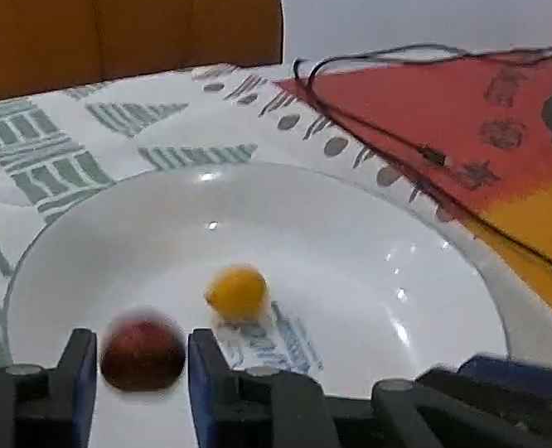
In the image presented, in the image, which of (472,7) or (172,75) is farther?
(472,7)

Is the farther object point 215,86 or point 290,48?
point 290,48

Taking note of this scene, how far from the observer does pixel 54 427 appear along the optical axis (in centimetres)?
9.2

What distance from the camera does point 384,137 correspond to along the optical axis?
1.546 ft

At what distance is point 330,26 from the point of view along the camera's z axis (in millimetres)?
1157

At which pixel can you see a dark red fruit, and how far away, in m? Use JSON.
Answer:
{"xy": [142, 354], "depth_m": 0.142}

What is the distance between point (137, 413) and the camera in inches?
8.92

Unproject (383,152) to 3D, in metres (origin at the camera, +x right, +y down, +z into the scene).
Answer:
(0.080, -0.051, 0.451)

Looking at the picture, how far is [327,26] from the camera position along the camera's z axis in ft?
3.82

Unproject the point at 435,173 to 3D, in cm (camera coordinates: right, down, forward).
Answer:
(11.7, -3.5, 43.7)

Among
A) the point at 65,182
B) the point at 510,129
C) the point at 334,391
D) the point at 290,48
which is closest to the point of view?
the point at 334,391

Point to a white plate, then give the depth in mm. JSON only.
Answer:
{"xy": [399, 250], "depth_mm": 303}

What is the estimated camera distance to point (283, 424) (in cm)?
8.8

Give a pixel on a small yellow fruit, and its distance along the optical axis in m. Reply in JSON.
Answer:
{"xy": [239, 291], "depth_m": 0.272}

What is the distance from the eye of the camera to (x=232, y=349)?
0.873ft

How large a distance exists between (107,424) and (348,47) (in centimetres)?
103.3

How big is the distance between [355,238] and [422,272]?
0.04 metres

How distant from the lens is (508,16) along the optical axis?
2.747 feet

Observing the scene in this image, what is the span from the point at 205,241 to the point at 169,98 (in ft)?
0.65

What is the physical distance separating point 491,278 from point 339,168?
0.403ft
